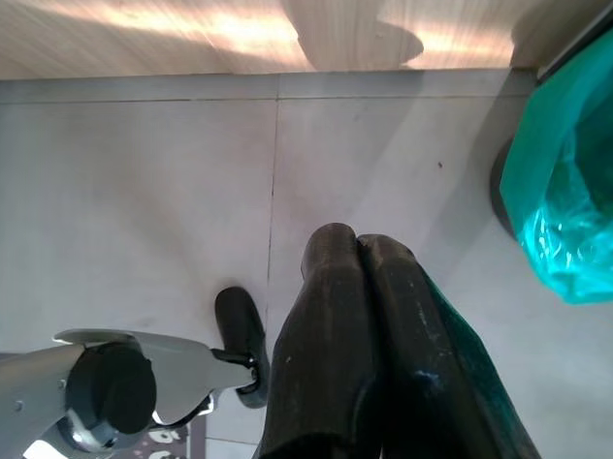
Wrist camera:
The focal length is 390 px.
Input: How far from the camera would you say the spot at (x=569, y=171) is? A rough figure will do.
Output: The scene depth at the spot at (x=569, y=171) is 35 cm.
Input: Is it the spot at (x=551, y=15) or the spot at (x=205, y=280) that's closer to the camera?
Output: Of the two, the spot at (x=551, y=15) and the spot at (x=205, y=280), the one nearest the camera is the spot at (x=551, y=15).
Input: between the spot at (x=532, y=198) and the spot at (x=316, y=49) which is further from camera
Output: Of the spot at (x=532, y=198) and the spot at (x=316, y=49), the one with the larger depth is the spot at (x=316, y=49).
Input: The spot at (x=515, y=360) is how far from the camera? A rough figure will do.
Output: The spot at (x=515, y=360) is at a depth of 60 cm.
